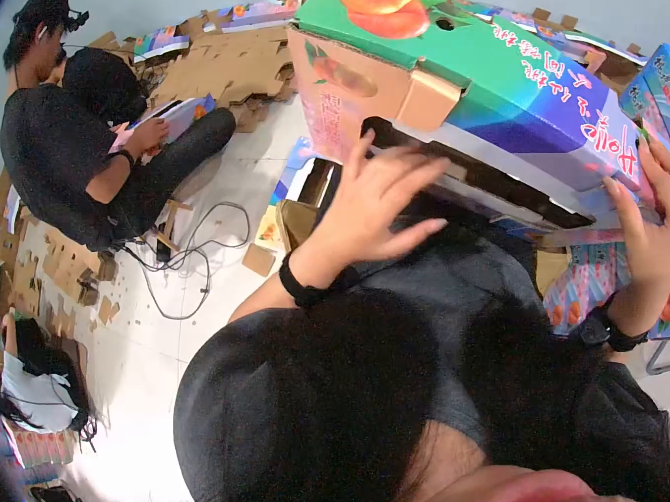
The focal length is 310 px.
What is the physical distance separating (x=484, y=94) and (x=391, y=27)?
7.8 cm

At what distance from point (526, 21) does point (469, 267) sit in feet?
3.948

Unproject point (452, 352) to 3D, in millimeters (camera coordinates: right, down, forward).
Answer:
(91, 84, 224)

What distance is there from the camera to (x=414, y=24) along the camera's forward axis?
0.518 feet

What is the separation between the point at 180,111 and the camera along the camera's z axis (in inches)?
37.86

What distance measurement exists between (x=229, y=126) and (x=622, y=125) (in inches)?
44.66

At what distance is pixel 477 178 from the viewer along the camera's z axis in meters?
0.400

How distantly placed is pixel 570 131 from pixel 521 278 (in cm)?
29.5

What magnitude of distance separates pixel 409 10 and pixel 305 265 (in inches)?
10.51

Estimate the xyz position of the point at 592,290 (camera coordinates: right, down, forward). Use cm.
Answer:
(51.9, 9.4, 45.4)

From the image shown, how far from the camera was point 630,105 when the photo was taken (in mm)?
325

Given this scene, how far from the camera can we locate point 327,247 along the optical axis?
322 mm

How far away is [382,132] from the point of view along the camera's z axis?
0.290 metres

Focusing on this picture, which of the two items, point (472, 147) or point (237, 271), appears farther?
point (237, 271)

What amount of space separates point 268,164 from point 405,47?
1019 mm

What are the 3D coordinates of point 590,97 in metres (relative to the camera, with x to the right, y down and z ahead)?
(0.195, -0.123, 0.152)

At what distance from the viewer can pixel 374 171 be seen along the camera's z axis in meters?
0.292

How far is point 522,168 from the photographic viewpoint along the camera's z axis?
0.727 feet

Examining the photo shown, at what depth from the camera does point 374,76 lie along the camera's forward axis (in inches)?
7.13
